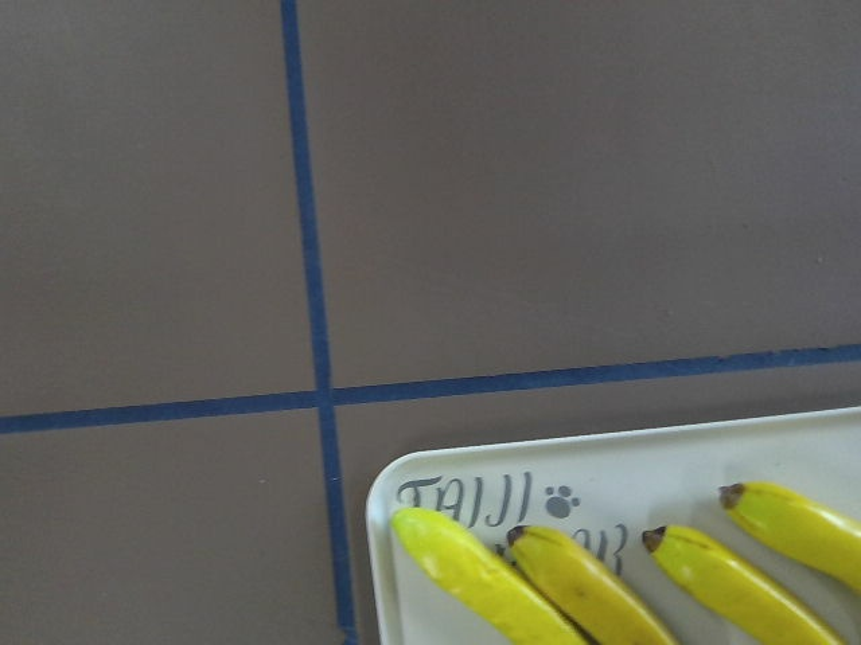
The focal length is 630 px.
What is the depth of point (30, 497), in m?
0.36
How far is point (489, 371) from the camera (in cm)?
36.9
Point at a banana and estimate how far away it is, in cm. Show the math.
Pixel: (589, 594)
Edges: (567, 616), (607, 570)
Size in pixels = sqrt((607 - 567)^2 + (616 - 570)^2) = 61 px
Physical size ≈ 3.2 cm
Distance = focal length * physical size / size in pixels = 630 * 3.2 / 61 = 33.0 cm
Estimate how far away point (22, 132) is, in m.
0.38
